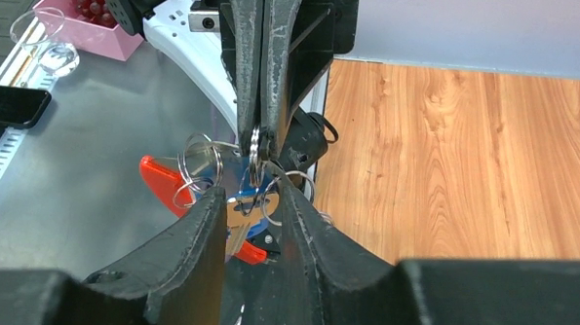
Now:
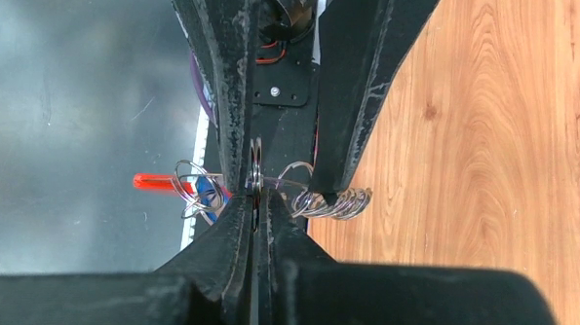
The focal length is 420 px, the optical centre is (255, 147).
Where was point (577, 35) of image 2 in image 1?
[510, 215]
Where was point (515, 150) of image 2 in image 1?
hidden
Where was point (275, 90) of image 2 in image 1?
[268, 238]
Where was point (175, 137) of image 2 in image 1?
hidden
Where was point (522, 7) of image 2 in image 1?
[465, 190]
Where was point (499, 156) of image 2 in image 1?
hidden
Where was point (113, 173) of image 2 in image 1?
hidden
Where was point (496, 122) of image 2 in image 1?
hidden
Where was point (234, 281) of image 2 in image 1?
on the gripper
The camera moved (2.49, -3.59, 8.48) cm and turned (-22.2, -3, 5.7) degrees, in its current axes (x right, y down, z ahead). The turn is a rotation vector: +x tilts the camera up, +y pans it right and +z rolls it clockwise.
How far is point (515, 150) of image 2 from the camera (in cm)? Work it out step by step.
Same point in image 1: hidden, so can't triangulate
Depth by eye ≈ 41.5 cm
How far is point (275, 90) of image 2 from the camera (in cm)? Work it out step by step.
Same point in image 1: (268, 238)
Lens distortion: small
Without the rotation = (268, 238) rotated by (22.2, 3, -5.7) degrees = (291, 71)
Shift in y = 71 - 90 = -19 px
Pixels from centre = 71 - 147 = -76 px
Depth = (focal length * move down - pixels from centre * move ahead) / shift = (420 * (-3.59) - (-76) * 8.48) / (-19) = (-1507.8 - (-644.48)) / (-19) = -863.32 / (-19) = 45.4 cm
